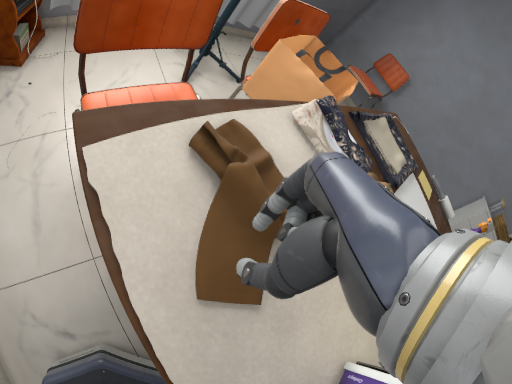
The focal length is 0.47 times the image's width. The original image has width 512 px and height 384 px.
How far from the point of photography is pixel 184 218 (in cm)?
24.6

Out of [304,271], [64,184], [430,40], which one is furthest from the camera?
[430,40]

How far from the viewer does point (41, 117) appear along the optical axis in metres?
0.769

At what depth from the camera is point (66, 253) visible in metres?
0.683

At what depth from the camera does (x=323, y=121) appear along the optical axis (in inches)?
18.86

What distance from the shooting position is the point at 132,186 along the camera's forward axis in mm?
226

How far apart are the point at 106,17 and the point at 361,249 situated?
63.8 centimetres

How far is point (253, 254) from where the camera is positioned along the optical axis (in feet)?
0.889

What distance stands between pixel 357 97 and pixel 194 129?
272.6 centimetres

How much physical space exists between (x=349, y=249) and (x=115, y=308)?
0.934 m

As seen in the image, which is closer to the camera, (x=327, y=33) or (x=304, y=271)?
(x=304, y=271)

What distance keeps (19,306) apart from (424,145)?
3170mm

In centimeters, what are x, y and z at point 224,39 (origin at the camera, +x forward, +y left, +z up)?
(177.9, 27.1, 131.3)

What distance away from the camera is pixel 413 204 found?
65.2 centimetres

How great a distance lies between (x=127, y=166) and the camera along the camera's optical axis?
230 millimetres

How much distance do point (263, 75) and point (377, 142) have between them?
1.468ft

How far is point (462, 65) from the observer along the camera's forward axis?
1.498 m

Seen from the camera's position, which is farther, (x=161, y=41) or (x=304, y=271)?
(x=161, y=41)

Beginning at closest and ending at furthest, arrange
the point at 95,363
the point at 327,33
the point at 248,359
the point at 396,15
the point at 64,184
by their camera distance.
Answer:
the point at 248,359 < the point at 95,363 < the point at 64,184 < the point at 396,15 < the point at 327,33

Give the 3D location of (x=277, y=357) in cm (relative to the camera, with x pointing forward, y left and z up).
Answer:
(23.3, -2.5, -19.2)

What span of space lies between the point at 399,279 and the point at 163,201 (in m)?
0.228

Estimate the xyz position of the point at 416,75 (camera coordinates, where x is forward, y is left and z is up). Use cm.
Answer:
(190.5, -166.0, 120.5)

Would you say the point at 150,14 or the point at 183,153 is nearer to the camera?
the point at 183,153
